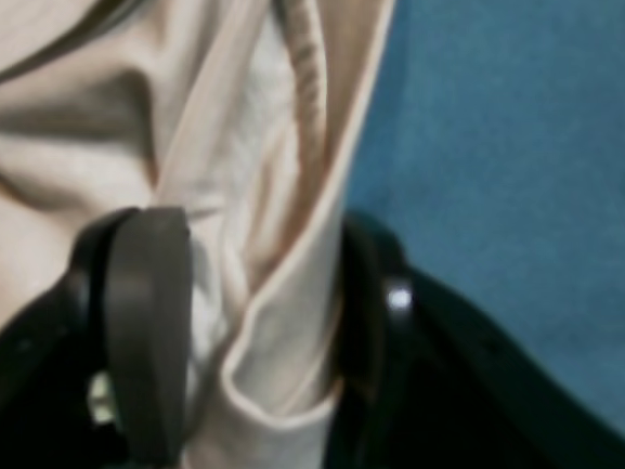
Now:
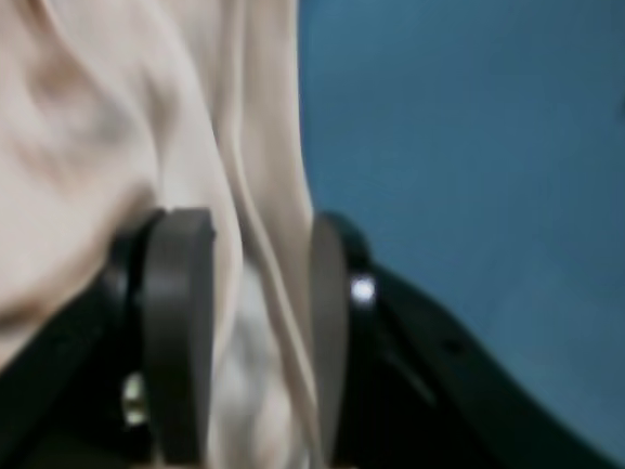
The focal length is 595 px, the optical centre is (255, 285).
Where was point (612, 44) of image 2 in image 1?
out of view
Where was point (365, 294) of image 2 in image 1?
on the gripper
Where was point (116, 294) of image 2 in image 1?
on the gripper
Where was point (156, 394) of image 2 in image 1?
on the gripper
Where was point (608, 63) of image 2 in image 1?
out of view
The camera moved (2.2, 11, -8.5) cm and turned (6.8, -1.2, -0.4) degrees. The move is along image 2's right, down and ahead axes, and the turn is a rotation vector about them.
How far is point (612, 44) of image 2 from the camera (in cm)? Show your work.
In image 1: out of view, so can't triangulate
Depth ≈ 15.6 cm
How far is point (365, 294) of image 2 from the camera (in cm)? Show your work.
In image 1: it moves with the camera, so can't triangulate
Depth ≈ 8.8 cm
